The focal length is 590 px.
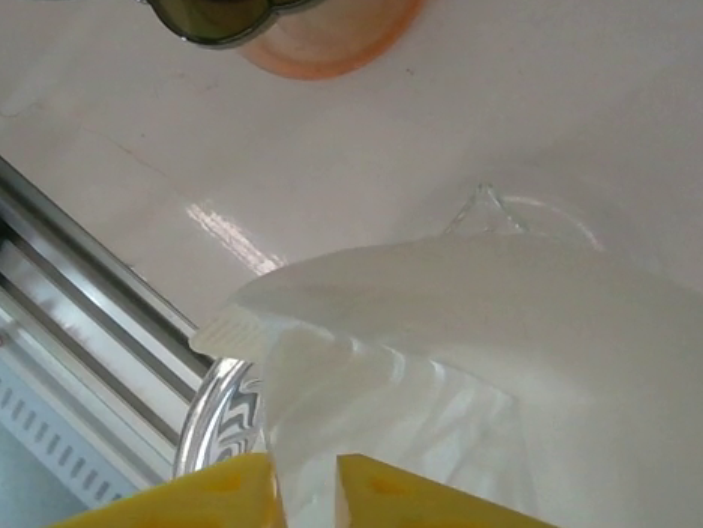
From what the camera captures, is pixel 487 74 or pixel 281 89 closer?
pixel 487 74

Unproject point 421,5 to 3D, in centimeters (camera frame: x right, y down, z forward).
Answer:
(2.9, -10.9, 25.2)

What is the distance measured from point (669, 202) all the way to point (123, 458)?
313 mm

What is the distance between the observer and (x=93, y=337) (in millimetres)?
335

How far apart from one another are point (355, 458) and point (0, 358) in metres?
0.353

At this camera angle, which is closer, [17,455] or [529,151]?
[529,151]

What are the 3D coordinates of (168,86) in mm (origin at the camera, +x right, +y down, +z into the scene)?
(-93, -90, 293)

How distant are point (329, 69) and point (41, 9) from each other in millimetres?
172

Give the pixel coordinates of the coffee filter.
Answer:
[526, 360]

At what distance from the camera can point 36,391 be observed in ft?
1.160

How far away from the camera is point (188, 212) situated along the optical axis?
0.303 meters

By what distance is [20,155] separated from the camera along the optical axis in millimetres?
326

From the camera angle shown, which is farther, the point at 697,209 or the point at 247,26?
the point at 697,209

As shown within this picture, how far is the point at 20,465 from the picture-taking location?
370 millimetres

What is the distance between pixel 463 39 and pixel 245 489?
22.5 cm

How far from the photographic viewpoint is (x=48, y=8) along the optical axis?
304 millimetres

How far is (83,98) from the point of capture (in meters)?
0.308

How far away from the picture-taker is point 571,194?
25.3cm
